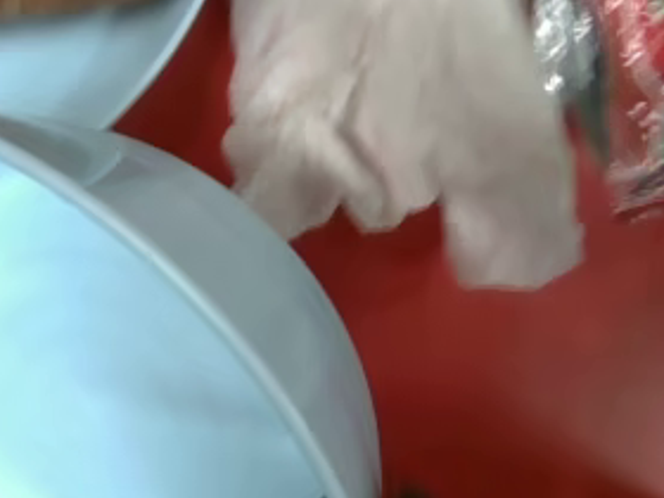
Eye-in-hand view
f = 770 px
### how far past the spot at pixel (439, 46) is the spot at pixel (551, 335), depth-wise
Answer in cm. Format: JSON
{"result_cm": 5.2}

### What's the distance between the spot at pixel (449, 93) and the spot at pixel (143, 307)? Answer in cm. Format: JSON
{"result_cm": 7.7}

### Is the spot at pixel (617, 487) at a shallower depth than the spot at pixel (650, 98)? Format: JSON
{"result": false}

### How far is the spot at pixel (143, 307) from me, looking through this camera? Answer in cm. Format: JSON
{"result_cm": 11.0}

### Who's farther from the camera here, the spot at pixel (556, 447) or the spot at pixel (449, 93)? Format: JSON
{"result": "spot at pixel (556, 447)"}

